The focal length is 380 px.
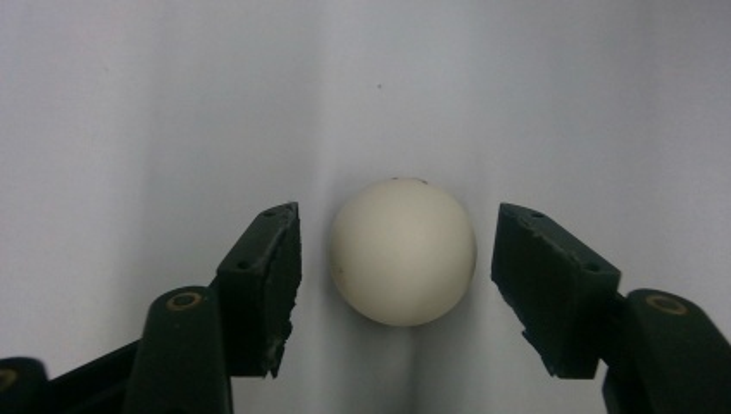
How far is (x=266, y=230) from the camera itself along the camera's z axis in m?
0.08

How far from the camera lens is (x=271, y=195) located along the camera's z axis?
13.0 cm

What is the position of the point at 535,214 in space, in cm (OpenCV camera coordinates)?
(4.0, 0.2, 8.8)

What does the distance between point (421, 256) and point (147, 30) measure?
0.14 m

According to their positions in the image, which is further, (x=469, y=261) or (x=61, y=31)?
(x=61, y=31)

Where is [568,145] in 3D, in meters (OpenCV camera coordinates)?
(0.068, -0.021, 0.125)

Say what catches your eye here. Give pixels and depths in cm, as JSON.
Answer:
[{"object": "small white ball", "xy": [402, 252], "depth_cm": 8.7}]

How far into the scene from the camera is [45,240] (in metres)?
0.14

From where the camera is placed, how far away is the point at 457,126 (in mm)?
129

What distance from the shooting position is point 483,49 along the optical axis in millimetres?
131

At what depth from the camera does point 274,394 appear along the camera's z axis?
122 millimetres

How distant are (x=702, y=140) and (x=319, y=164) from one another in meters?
0.13

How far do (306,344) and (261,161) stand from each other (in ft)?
0.21

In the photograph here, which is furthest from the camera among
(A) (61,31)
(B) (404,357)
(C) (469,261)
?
(A) (61,31)

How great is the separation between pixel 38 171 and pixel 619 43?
8.39 inches

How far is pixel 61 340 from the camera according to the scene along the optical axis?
0.13m

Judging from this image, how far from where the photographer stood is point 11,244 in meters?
0.14

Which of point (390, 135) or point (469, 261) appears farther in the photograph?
point (390, 135)
